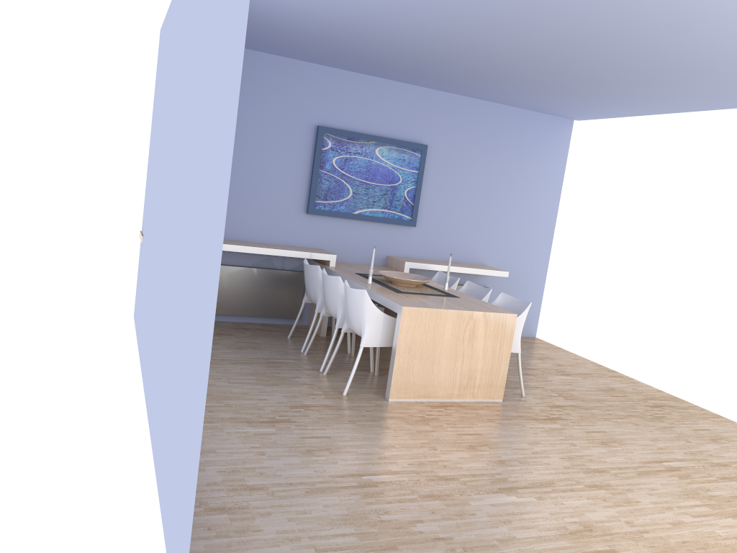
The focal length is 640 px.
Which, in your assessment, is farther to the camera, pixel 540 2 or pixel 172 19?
pixel 172 19

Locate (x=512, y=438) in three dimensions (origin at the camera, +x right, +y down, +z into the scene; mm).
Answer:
(974, 1091, 4310)

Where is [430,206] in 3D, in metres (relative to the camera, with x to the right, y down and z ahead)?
(0.69, -0.79, 7.17)

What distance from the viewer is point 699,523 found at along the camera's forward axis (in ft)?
11.2

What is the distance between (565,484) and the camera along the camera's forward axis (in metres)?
3.67

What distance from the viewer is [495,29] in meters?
4.32

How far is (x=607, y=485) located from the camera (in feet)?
12.3

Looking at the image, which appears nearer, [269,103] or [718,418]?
[718,418]

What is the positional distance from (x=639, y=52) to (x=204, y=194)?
3.47m

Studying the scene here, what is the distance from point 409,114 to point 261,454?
448 centimetres

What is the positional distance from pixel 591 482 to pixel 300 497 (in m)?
1.78

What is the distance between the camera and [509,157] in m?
7.45

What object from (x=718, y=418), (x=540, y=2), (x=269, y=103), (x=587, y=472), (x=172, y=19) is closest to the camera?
(x=540, y=2)

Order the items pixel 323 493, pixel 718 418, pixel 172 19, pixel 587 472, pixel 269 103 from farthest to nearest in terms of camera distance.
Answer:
1. pixel 269 103
2. pixel 718 418
3. pixel 172 19
4. pixel 587 472
5. pixel 323 493

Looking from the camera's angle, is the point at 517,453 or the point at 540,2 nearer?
the point at 540,2

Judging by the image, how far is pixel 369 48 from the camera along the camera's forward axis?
17.8 ft

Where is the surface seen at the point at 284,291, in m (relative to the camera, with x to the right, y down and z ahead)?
(-0.87, 0.16, 6.63)

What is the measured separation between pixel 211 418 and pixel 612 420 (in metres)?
3.10

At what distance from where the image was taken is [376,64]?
6.04 metres

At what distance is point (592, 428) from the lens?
474cm

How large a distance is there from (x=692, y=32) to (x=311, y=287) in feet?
11.7

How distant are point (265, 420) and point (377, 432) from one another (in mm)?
714

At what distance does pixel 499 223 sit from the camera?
297 inches
